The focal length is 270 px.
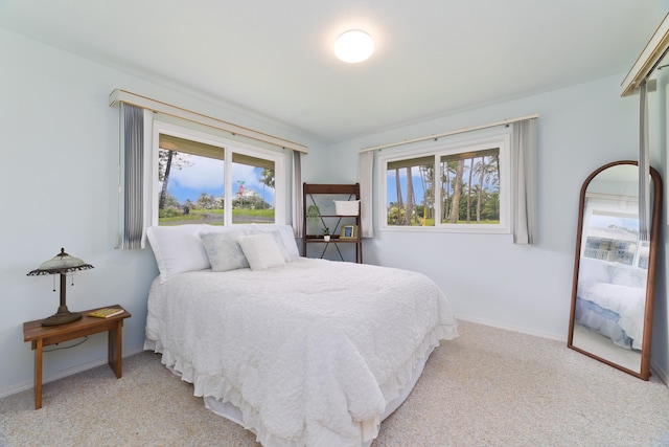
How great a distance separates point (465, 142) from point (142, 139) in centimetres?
339

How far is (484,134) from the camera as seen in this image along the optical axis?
10.0 feet

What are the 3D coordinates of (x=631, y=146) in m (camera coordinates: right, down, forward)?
(2.60, -0.68, 2.33)

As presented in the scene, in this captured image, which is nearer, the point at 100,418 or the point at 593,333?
the point at 100,418

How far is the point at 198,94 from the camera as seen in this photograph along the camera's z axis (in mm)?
2762

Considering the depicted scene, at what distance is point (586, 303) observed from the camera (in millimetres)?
2422

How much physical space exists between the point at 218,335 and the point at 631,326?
311cm

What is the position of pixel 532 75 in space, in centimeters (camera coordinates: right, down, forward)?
(179, -133, 241)

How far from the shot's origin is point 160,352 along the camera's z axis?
224 centimetres

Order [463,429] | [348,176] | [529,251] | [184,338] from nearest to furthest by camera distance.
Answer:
[463,429] < [184,338] < [529,251] < [348,176]

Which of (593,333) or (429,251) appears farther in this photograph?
(429,251)

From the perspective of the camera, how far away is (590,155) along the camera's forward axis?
2.51 metres

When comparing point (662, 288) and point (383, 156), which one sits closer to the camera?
point (662, 288)

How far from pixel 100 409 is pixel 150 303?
0.79 metres

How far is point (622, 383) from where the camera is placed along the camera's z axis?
6.29 ft

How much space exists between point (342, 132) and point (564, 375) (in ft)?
11.7

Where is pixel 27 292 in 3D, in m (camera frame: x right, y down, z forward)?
(-2.20, 0.49, 1.91)

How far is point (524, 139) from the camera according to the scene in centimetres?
277

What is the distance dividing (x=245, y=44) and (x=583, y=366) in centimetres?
365

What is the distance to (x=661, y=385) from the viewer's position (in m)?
1.88

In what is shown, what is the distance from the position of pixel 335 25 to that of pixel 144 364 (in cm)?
299

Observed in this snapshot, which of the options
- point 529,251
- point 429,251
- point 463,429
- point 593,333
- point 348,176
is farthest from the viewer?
point 348,176

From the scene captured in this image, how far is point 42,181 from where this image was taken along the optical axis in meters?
1.97
